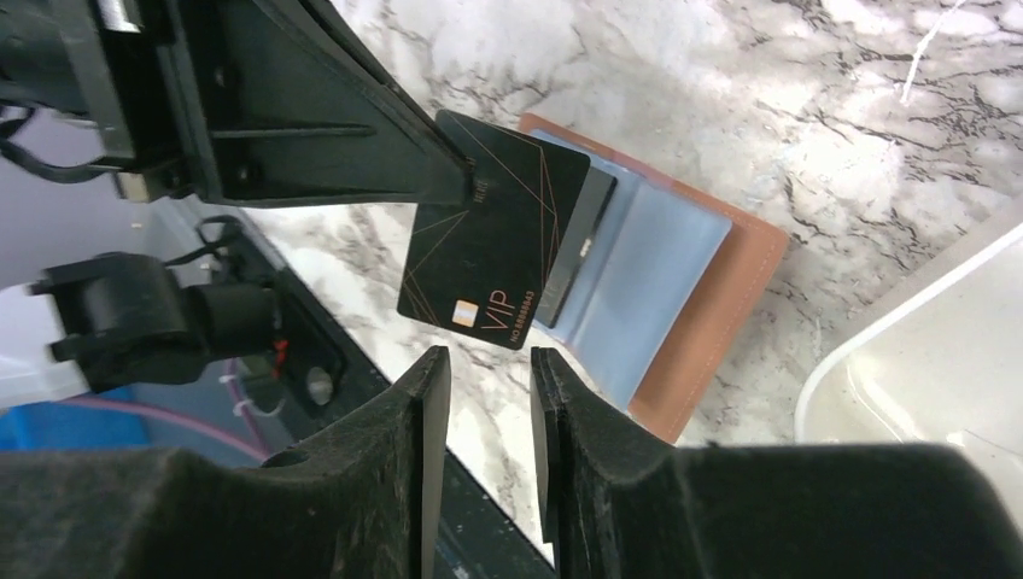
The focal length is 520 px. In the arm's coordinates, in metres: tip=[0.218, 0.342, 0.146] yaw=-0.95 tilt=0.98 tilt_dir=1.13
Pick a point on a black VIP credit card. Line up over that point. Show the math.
Black VIP credit card: pixel (484, 244)
Where the gripper would land: (635, 321)
Gap right in the picture ≈ -0.029 m
Gap up in the picture ≈ 0.033 m
Picture right, in the arm's axes = (cos(yaw), sin(yaw)) = (cos(-0.95), sin(-0.95)) = (0.582, -0.813)
Picture up, in the arm's axes = (-sin(yaw), cos(yaw)) = (0.813, 0.582)
Move = gap right * picture right + gap up * picture up = -0.029 * (0.582, -0.813) + 0.033 * (0.813, 0.582) = (0.010, 0.043) m
Target = tip + move = (0.218, 0.342) + (0.010, 0.043) = (0.228, 0.385) m
Distance to move = sqrt(0.010^2 + 0.043^2) = 0.044 m
Lined up before the move (within 0.02 m)? 0.044 >= 0.02, so no
